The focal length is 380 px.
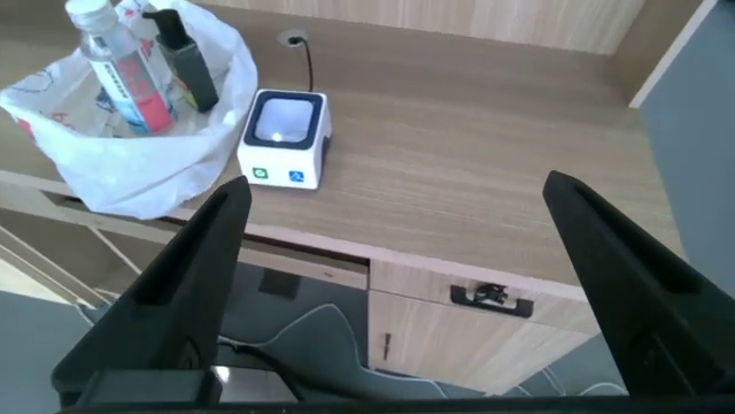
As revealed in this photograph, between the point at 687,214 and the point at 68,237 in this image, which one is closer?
the point at 68,237

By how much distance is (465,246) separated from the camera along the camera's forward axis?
42.9 cm

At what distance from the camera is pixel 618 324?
8.7cm

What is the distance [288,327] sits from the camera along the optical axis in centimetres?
106.9

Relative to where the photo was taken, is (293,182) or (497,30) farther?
(497,30)

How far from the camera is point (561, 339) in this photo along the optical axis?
0.566 metres

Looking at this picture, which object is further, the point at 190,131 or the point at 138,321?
the point at 190,131

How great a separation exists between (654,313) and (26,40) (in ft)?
3.125

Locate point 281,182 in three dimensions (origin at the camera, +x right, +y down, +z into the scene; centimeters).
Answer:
(-10.1, -3.1, 46.4)

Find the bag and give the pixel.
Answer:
[126,137]

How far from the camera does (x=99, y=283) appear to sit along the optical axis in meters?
1.021

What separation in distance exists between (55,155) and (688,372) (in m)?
0.532

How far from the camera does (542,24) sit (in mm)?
645

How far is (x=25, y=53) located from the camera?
2.126ft

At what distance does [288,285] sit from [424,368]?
1.633 ft

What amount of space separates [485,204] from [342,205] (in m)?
0.178

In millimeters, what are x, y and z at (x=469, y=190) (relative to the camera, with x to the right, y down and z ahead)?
(135, -21, 479)

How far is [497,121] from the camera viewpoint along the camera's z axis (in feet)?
1.843
